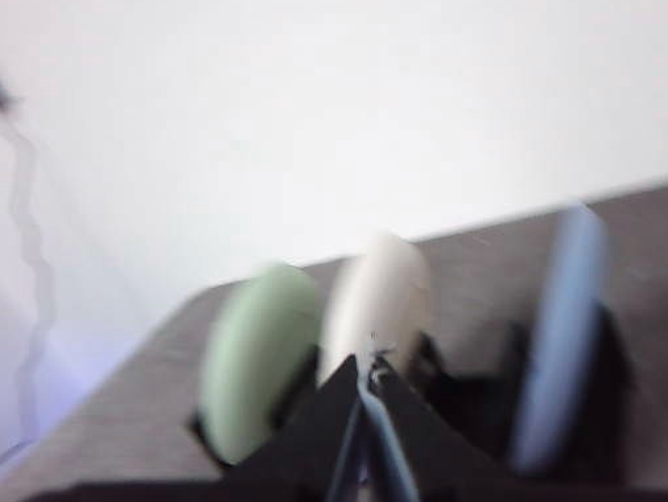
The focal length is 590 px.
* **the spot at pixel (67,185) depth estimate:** 1180 millimetres.
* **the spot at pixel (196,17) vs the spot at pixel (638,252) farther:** The spot at pixel (196,17).
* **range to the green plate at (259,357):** 546 millimetres.
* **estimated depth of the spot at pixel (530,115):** 744 millimetres.
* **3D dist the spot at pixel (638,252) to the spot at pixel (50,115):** 979 millimetres.
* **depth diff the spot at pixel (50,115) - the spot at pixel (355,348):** 643 millimetres.
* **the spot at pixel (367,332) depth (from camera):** 463 millimetres.
